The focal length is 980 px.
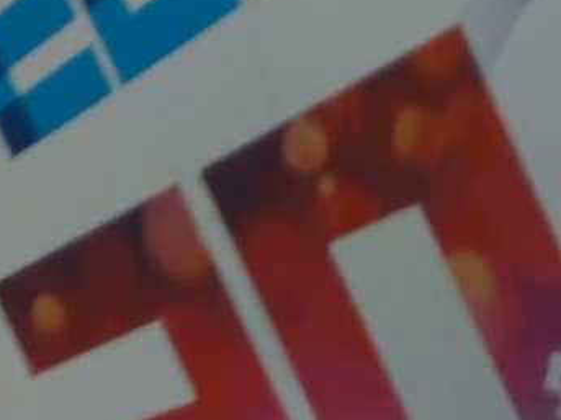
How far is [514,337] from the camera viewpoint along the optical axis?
12.3 centimetres

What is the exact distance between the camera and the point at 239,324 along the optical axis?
14.3 cm

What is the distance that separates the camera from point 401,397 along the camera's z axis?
0.131m

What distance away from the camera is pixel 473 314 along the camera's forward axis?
0.125 meters

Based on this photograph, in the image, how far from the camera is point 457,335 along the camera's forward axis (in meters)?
0.126

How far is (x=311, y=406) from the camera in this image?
0.456 ft

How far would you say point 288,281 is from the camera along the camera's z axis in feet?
0.453

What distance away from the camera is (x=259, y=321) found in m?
0.141

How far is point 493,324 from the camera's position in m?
0.124
